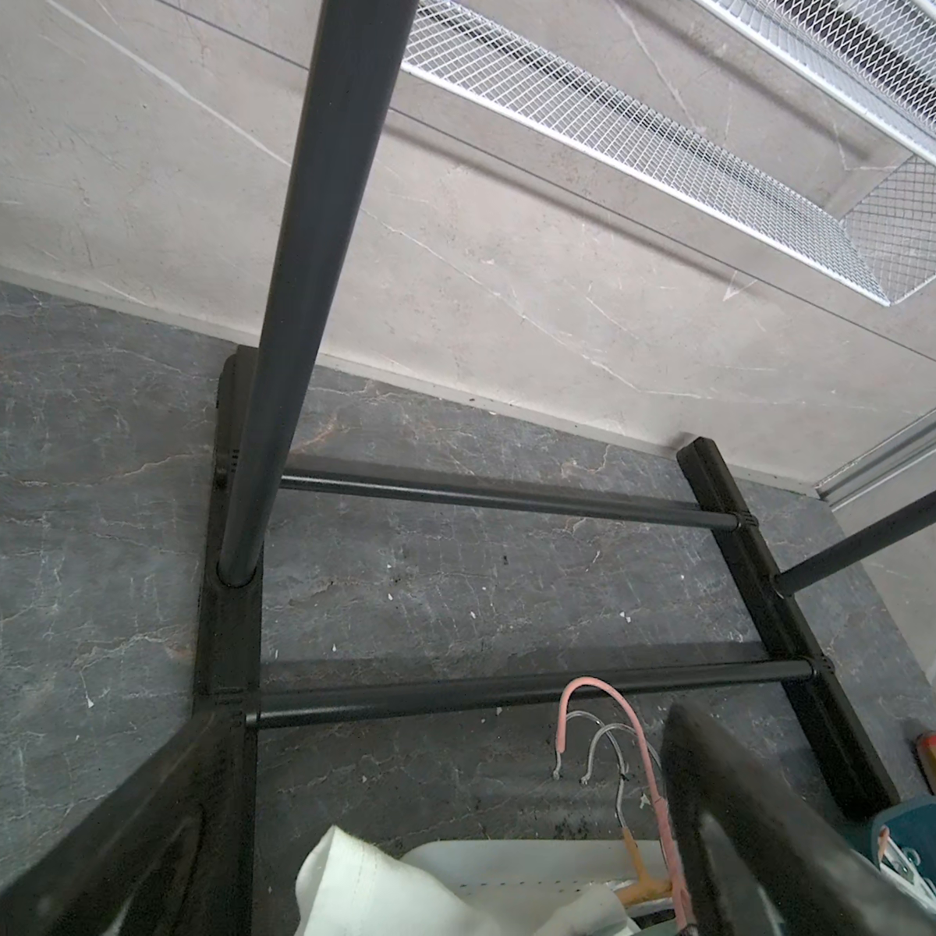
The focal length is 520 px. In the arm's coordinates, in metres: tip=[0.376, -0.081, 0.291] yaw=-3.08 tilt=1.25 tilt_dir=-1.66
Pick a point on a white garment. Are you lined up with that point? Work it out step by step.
White garment: at (364, 895)
Where the gripper would land, going straight down: (245, 891)
Offset right in the picture: about 0.032 m
Offset up in the picture: about -0.009 m
Picture right, in the arm's axes = (cos(yaw), sin(yaw)) = (cos(-3.08), sin(-3.08)) = (-0.998, -0.062)
Picture up, in the arm's axes = (-sin(yaw), cos(yaw)) = (0.062, -0.998)
Move = offset right * picture right + offset up * picture up = 0.032 * (-0.998, -0.062) + (-0.009) * (0.062, -0.998) = (-0.032, 0.007) m
Goal = tip + move = (0.376, -0.081) + (-0.032, 0.007) = (0.344, -0.074) m
Length of the move = sqrt((-0.032)^2 + 0.007^2) = 0.033 m
Lined up (within 0.02 m)? 0.033 >= 0.02, so no
